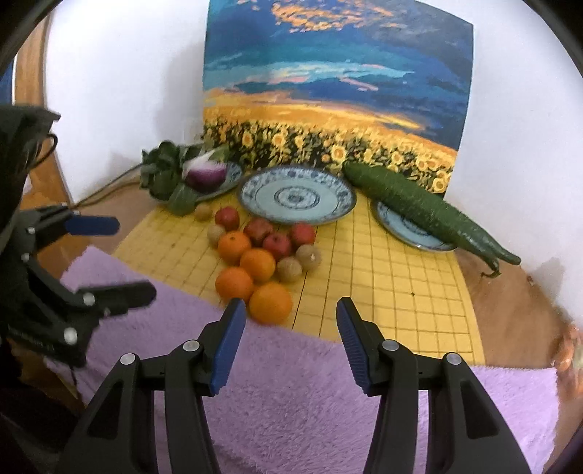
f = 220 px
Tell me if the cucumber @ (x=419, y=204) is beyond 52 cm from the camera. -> Nope.
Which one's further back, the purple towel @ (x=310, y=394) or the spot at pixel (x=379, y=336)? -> purple towel @ (x=310, y=394)
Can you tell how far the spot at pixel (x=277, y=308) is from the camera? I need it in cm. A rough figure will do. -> 17
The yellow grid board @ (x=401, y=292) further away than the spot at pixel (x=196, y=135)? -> Nope.
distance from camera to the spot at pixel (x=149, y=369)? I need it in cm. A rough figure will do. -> 6
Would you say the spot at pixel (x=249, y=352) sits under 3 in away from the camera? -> Nope.
